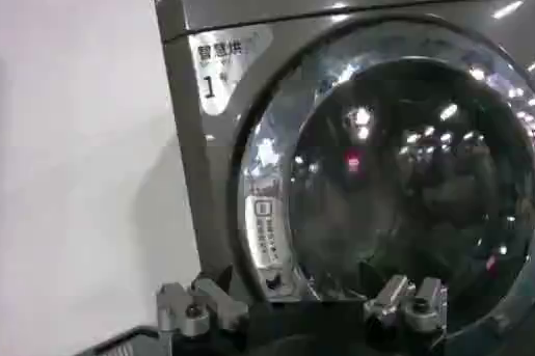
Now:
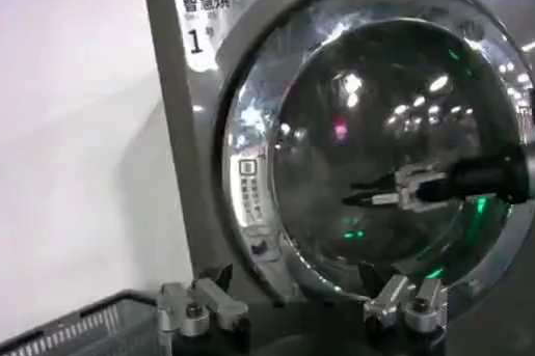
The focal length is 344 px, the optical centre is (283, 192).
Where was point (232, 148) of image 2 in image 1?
[247, 188]
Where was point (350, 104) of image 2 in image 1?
[361, 137]
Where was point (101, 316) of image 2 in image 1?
[116, 353]
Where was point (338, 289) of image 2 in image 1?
hidden
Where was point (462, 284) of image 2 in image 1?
[489, 319]
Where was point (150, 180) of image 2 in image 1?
[164, 214]
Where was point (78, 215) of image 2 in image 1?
[94, 250]
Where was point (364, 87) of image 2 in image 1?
[374, 121]
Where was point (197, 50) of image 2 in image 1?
[212, 94]
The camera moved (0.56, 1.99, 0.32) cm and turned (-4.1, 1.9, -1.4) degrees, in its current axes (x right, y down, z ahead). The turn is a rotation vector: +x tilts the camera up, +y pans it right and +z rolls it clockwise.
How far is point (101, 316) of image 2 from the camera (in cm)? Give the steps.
Same point in image 1: (116, 353)
Lens distortion: small
With the camera's turn undone = (116, 353) rotated by (4.1, -1.9, 1.4) degrees = (103, 322)
Parallax in y = 322 - 316 = 6 px, too small to triangulate
Estimated depth ≈ 95.3 cm
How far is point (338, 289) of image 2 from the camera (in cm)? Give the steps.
Same point in image 1: hidden, so can't triangulate
Estimated depth ≈ 53.0 cm
